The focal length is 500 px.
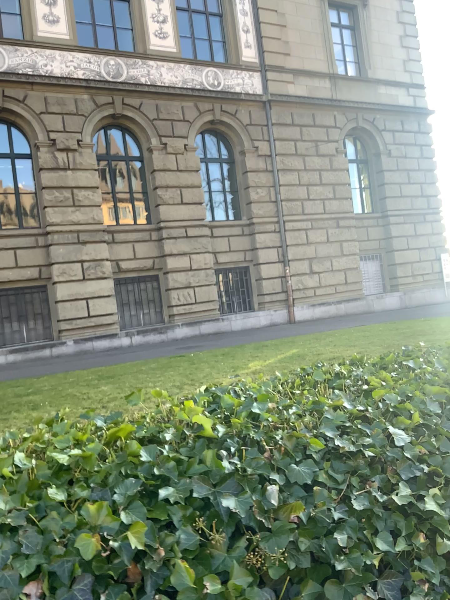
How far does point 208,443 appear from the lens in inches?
49.1

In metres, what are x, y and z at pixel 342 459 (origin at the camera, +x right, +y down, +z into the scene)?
(0.29, 0.40, 1.21)

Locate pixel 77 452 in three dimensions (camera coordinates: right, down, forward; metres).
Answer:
(-0.35, 0.38, 1.21)

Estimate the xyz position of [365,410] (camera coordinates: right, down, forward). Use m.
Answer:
(0.40, 0.33, 1.41)

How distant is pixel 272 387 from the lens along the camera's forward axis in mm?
1687

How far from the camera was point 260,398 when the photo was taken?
155 centimetres

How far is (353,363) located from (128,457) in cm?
106

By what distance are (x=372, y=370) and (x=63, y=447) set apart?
1089 mm

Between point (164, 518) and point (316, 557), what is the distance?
0.32 m

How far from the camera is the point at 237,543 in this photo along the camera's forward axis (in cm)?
102

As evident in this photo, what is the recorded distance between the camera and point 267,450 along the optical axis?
122 cm

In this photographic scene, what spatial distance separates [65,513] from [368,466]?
0.69 m

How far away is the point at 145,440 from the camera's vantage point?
4.45ft

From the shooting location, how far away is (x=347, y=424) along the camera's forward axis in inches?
51.2

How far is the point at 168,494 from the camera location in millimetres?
1083

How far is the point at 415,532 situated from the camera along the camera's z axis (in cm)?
106
